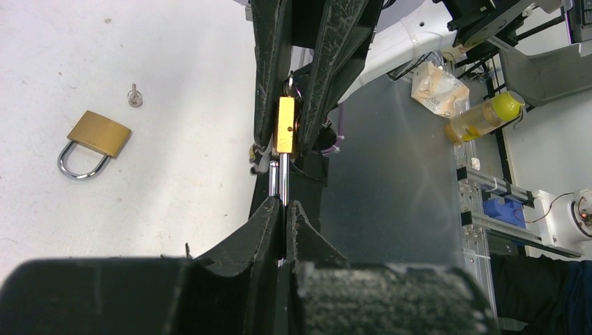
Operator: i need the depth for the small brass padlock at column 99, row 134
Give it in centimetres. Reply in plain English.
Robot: Relative to the camera, the small brass padlock at column 99, row 134 sits at a depth of 43.5 cm.
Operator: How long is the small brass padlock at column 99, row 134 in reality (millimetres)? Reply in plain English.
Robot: Measured end to end, the small brass padlock at column 99, row 134 is approximately 97 mm.
